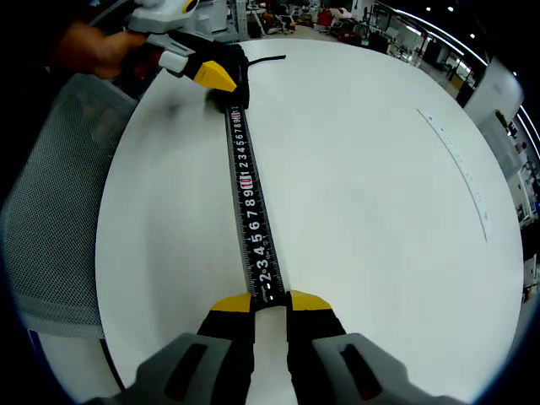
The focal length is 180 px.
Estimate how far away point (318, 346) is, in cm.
5.3
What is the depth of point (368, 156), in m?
0.18
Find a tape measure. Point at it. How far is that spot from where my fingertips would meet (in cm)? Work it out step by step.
Where the fingertips would meet: pixel (277, 290), depth ≈ 12.5 cm
Tape measure: pixel (261, 266), depth ≈ 11.9 cm
Forward = object depth - fingertip depth = 11.9 - 12.5 = -0.6 cm
Right of the fingertips ≈ -1.1 cm
Down from the fingertips ≈ -2.2 cm
Straight-line distance = √(forward² + right² + down²) = √((-0.6)² + (-1.1)² + (-2.2)²) = 2.5 cm
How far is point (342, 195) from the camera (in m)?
0.16
